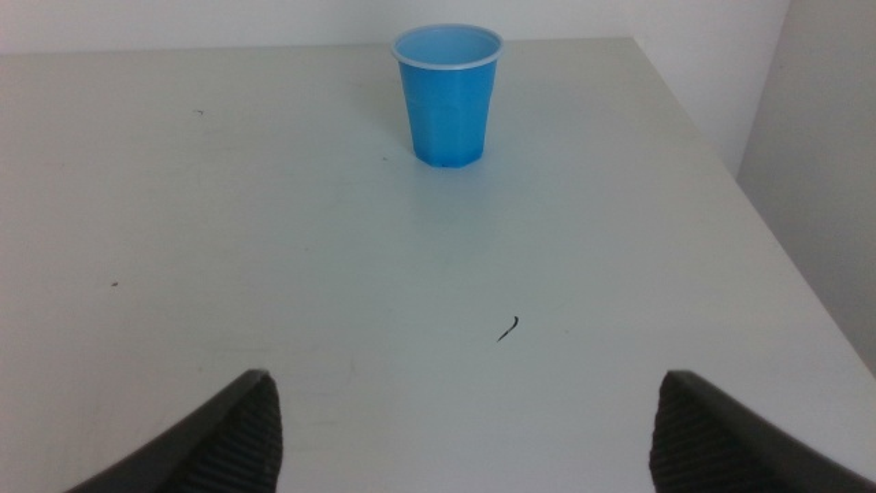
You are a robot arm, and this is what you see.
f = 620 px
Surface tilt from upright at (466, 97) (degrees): 13
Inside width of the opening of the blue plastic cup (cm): 6.3
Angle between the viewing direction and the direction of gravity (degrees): 52
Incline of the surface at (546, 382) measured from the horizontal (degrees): 0
